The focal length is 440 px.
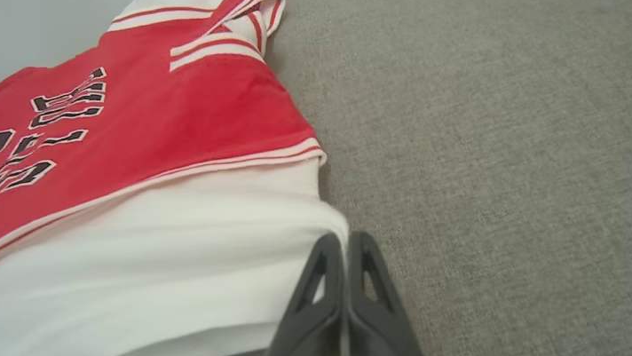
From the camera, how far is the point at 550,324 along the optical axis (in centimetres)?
12.4

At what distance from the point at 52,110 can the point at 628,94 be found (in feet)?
1.110

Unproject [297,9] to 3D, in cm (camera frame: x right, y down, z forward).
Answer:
(-1.2, -12.3, 34.2)

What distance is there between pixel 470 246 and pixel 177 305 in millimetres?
107

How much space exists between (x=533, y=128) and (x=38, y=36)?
2.089 ft

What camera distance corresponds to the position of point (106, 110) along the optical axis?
0.940 ft

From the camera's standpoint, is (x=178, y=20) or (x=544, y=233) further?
(x=178, y=20)

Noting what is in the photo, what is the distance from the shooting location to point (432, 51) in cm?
23.8

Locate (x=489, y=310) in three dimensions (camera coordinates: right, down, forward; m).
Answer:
(0.056, 0.043, 0.133)

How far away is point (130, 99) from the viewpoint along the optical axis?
0.909 feet

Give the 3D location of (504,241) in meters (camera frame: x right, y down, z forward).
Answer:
(0.067, 0.022, 0.147)

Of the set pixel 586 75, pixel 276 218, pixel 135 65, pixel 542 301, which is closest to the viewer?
pixel 542 301

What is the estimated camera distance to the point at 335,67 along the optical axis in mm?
255

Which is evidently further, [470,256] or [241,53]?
[241,53]

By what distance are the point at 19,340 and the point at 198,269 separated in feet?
0.240

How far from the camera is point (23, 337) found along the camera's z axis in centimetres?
16.5

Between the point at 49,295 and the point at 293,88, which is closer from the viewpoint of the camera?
the point at 49,295

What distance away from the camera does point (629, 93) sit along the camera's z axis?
0.176 meters

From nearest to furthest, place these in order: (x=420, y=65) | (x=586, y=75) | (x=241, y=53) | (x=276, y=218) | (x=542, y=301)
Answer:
(x=542, y=301) < (x=276, y=218) < (x=586, y=75) < (x=420, y=65) < (x=241, y=53)

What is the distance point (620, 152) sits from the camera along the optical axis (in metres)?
0.156

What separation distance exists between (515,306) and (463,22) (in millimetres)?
178

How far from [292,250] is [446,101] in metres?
0.105

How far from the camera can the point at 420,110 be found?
0.672 feet
